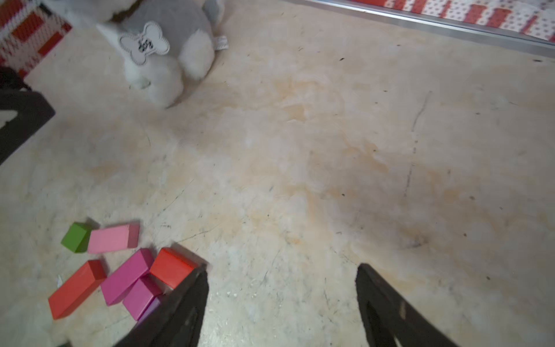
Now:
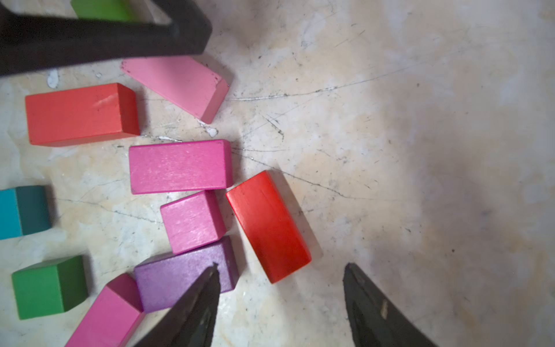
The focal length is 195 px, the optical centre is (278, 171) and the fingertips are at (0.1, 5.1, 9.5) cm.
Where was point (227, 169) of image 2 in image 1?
[147, 260]
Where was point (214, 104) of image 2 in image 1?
[133, 236]
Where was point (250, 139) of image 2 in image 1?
[157, 239]
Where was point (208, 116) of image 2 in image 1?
[132, 243]
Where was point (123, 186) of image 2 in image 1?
[106, 309]
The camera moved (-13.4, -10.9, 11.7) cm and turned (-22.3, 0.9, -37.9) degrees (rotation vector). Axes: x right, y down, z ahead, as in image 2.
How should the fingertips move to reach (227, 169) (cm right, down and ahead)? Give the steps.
Same point in image 1: (147, 260)
Lens distortion: small
With the camera's turn undone = (147, 260) rotated by (22.3, -0.9, 37.9) degrees = (141, 87)
Parallax in x = 141 - 227 = -86 px
Pixels from centre = 141 - 278 = -137 px
Depth = (focal length × move right - pixels from centre × move ahead) / parallax = (195 × (-13.4) - (-137) × 11.7) / (-86) = (-2613 - (-1602.9)) / (-86) = -1010.1 / (-86) = 11.7 cm
Right of the camera = (x - centre x) × depth / focal length = (227 - 278) × 11.7 / 195 = -3.1 cm
Down from the camera = (y - centre y) × depth / focal length = (169 - 171) × 11.7 / 195 = -0.1 cm
From the fingertips = (right, down, depth) - fingertips = (-3.1, -0.1, 11.7) - (0.1, 5.1, 9.5) = (-3.2, -5.2, 2.2) cm
Between the fingers? no
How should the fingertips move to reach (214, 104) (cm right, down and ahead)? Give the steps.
Same point in image 1: (133, 236)
Lens distortion: small
With the camera's turn undone = (133, 236) rotated by (22.3, -0.9, 37.9) degrees = (137, 55)
Parallax in x = 137 - 214 = -77 px
Pixels from centre = 137 - 278 = -141 px
Depth = (focal length × move right - pixels from centre × move ahead) / parallax = (195 × (-13.4) - (-141) × 11.7) / (-77) = (-2613 - (-1649.7)) / (-77) = -963.3 / (-77) = 12.5 cm
Right of the camera ≈ -4.1 cm
Down from the camera ≈ -4.0 cm
From the fingertips = (right, down, depth) - fingertips = (-4.1, -4.0, 12.5) - (0.1, 5.1, 9.5) = (-4.2, -9.1, 3.0) cm
Between the fingers? no
